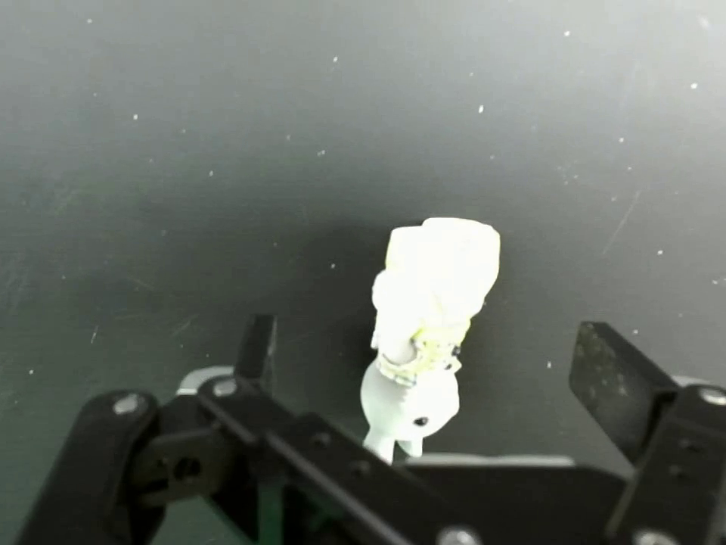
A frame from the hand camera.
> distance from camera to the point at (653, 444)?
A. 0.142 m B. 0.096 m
B
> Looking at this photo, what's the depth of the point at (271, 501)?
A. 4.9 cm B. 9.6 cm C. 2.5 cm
B
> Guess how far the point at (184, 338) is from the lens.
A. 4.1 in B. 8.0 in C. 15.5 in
B
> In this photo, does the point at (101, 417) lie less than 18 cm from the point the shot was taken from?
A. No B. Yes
B
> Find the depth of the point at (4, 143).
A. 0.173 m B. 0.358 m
A
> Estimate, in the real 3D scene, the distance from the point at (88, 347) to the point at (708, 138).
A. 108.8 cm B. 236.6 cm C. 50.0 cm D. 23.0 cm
D
